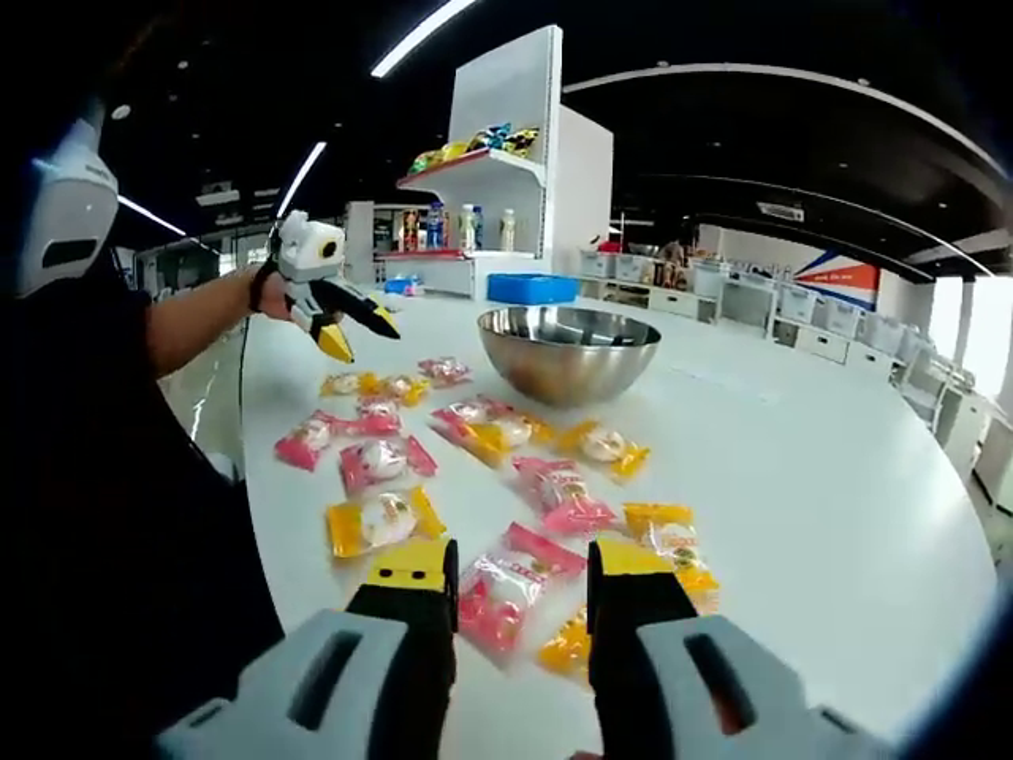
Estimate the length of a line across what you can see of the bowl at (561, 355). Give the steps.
Physical size ≈ 15.8 cm
Edge pixels: (489, 357), (652, 357)
Size in the image = 652 - 489 = 163 px
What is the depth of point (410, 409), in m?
0.345
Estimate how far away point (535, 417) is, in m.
0.341
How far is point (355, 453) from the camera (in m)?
0.236
